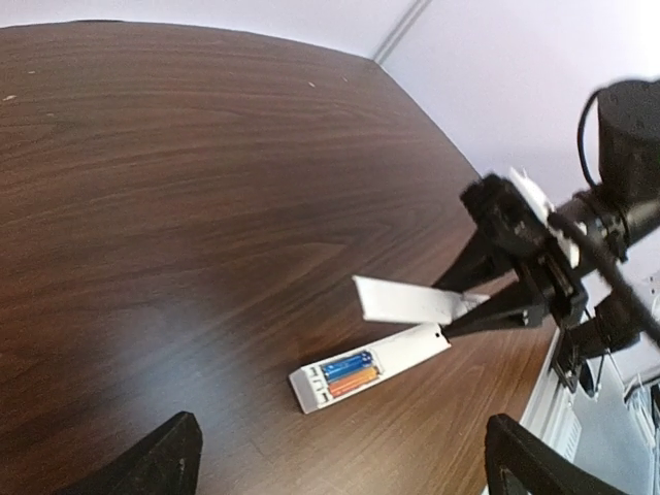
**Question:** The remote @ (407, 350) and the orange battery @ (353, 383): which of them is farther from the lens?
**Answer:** remote

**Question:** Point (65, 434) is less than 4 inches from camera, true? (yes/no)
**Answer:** No.

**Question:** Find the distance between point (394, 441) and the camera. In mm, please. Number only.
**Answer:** 240

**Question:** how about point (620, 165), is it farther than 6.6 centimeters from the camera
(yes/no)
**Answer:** Yes.

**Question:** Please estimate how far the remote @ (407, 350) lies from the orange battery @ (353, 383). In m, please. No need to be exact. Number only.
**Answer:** 0.06

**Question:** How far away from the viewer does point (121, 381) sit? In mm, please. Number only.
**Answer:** 166

